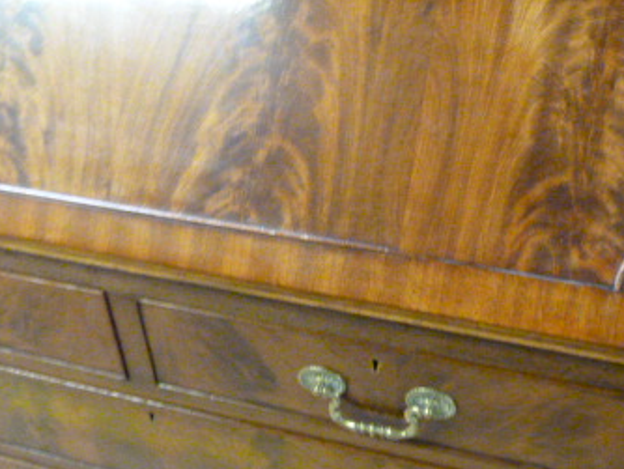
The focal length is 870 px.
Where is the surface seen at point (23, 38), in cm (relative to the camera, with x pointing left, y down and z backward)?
(30, -20, -92)

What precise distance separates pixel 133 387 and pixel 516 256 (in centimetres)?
46

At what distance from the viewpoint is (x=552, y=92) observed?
0.77 m

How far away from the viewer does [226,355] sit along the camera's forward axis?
2.90ft

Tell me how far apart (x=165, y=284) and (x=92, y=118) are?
0.19 m

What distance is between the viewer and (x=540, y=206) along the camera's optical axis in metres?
0.75

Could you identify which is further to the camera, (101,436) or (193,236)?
(101,436)

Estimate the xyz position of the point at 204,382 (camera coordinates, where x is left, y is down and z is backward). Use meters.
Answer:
(0.11, 0.16, -0.93)

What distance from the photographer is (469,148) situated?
776 mm

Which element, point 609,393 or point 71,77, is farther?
point 71,77

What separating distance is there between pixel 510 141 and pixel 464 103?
0.18 feet

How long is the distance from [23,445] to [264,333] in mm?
465

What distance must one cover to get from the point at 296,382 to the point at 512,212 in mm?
279

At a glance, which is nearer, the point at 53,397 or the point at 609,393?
the point at 609,393

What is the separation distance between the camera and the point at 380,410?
84 centimetres

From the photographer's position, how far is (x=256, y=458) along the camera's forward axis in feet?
3.17

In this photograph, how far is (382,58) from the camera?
81 centimetres

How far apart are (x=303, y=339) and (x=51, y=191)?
0.29 m

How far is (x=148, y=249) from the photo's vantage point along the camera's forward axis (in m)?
0.84

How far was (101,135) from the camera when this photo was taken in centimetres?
88

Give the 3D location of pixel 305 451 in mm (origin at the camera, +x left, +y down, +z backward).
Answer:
(7, 235, -929)
